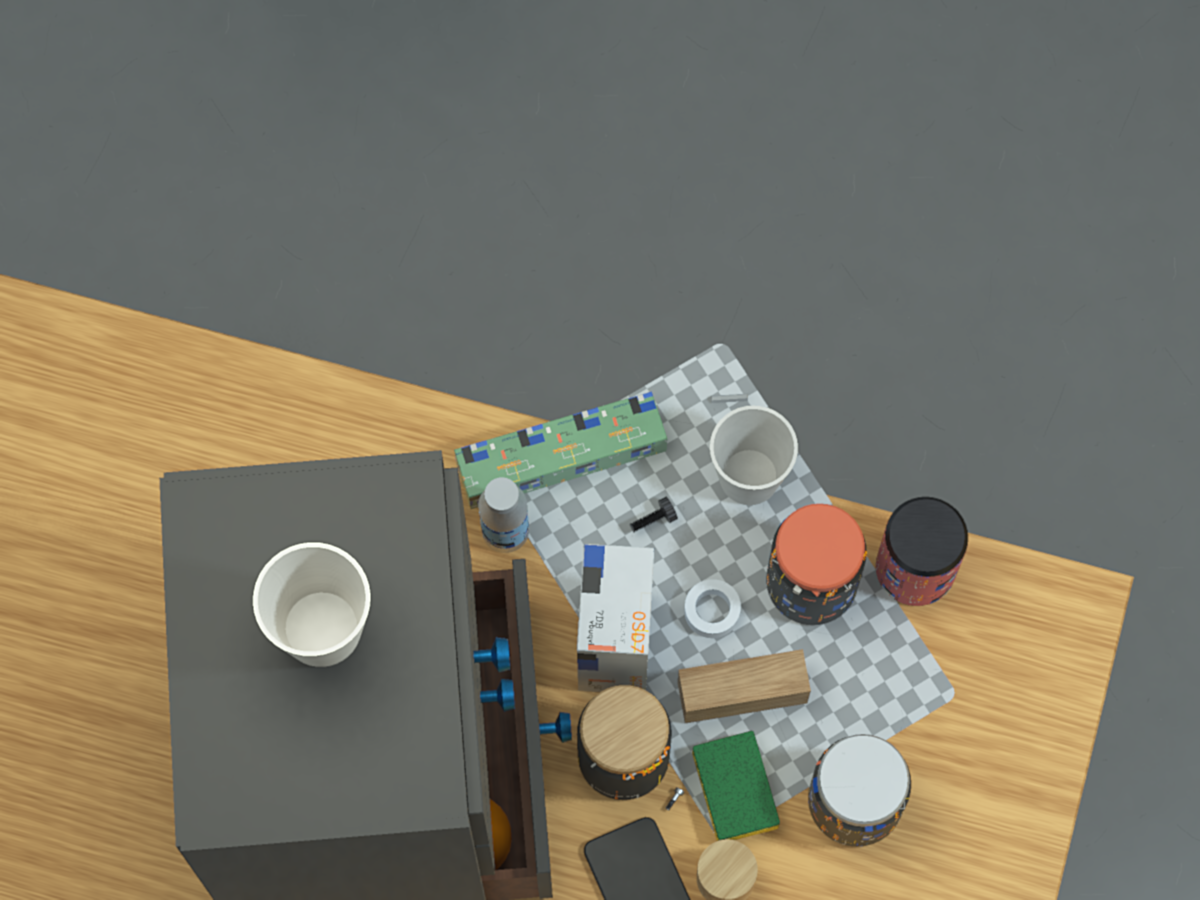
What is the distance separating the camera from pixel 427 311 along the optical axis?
3758 mm

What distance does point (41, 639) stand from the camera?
2.910 metres

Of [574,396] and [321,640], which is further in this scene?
[574,396]

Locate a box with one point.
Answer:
[614,617]

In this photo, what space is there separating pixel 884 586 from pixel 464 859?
0.551 m

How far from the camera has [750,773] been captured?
9.341ft

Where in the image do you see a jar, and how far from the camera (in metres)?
(816, 564), 2.800 metres

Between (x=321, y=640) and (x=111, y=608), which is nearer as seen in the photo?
(x=321, y=640)

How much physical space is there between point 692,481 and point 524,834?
1.305 ft

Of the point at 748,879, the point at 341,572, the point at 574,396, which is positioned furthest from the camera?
the point at 574,396

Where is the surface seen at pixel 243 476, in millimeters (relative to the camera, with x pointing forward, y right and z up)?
(2505, -279, -21)

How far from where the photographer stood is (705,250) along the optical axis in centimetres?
378.1

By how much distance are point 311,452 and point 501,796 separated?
371 millimetres

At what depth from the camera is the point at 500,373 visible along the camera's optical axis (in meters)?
3.735

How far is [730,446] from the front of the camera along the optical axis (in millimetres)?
2935

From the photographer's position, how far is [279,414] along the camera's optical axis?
9.759ft

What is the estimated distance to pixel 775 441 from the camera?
9.575ft

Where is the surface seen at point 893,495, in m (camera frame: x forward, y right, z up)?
(3.690, 0.339, -0.052)

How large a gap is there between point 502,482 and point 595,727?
0.236m
